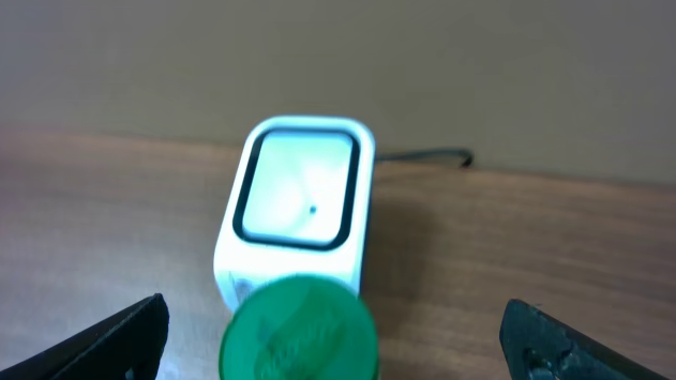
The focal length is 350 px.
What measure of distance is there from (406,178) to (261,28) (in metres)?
0.175

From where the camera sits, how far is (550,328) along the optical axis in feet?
0.246

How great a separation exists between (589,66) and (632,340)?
0.177m

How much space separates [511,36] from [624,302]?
0.190 m

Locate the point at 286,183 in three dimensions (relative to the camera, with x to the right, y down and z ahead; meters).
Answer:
(-0.032, -0.004, 0.219)

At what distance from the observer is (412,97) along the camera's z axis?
0.284 meters

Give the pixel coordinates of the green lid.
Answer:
[300,329]

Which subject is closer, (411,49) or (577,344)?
(577,344)

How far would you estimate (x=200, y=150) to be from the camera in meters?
0.370

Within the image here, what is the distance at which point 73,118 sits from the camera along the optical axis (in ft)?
1.318

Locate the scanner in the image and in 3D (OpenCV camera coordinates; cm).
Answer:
[297, 200], at (-2.5, 0.7, 21.3)

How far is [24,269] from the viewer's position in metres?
0.282

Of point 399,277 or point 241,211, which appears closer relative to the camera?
point 241,211

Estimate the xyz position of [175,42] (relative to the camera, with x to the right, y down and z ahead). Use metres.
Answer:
(-0.141, -0.128, 0.296)

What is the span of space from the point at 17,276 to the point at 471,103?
39.2 cm

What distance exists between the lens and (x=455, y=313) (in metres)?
0.231

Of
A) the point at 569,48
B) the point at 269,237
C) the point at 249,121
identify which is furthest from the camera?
the point at 249,121

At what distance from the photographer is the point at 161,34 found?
11.58 inches

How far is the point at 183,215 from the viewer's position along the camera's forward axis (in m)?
0.308
